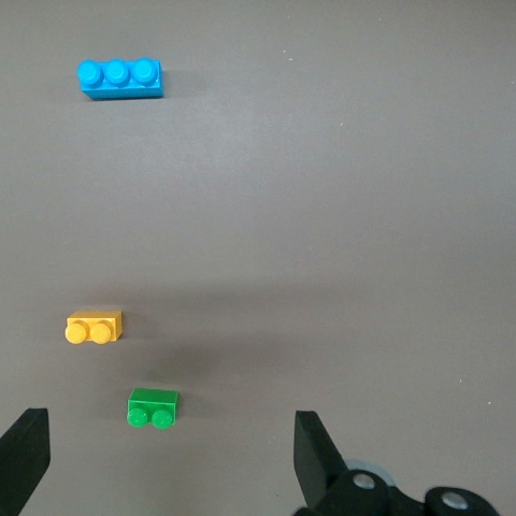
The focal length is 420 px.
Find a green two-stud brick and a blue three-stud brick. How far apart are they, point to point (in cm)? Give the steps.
Green two-stud brick: at (153, 409), depth: about 53.7 cm
Blue three-stud brick: at (122, 77), depth: about 47.4 cm
Difference across the image: about 40.1 cm
Depth difference = 53.7 - 47.4 = 6.3 cm
Distance = sqrt(difference across the image^2 + depth difference^2) = sqrt(40.1^2 + 6.3^2) = 40.6 cm
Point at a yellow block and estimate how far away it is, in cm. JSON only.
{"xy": [95, 326], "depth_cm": 51.5}
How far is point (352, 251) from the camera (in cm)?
54.7
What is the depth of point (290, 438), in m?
0.586
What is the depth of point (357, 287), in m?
0.553
